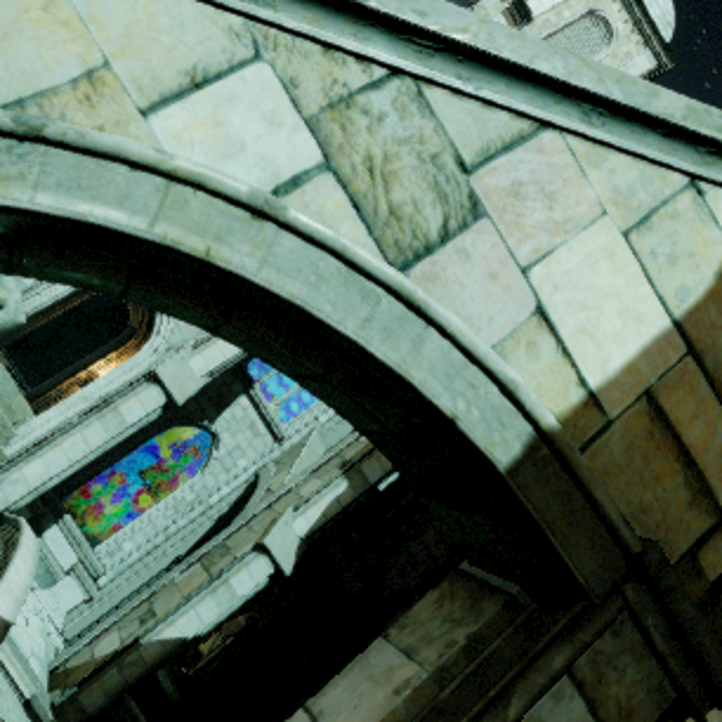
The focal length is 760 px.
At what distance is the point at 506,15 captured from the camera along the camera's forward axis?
86.7 feet

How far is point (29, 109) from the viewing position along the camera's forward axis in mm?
2427

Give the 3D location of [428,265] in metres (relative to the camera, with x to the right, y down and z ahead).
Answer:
(0.26, -0.40, 2.97)

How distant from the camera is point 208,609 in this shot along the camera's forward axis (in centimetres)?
1600

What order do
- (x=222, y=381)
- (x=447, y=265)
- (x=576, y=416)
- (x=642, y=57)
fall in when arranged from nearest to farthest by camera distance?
(x=447, y=265)
(x=576, y=416)
(x=222, y=381)
(x=642, y=57)

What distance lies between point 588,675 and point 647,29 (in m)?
32.1

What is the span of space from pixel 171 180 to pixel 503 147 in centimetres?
141

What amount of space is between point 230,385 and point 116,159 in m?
20.2

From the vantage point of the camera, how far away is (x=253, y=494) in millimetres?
20585

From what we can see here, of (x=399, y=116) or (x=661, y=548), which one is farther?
(x=661, y=548)

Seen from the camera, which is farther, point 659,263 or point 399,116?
point 659,263

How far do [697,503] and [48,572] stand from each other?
19752 mm

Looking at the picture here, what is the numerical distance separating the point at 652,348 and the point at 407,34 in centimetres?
172

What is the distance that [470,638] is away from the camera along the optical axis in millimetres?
3177

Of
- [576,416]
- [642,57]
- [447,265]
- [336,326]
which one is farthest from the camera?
[642,57]

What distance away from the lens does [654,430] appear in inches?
132

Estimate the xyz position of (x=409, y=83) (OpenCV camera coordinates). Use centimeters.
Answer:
(20, -114, 296)

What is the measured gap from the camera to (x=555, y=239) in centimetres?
320

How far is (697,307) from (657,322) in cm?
24

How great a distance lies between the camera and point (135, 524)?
21.4 metres

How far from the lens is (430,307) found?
2.89m

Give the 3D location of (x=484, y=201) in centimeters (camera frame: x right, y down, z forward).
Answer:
(51, -67, 308)
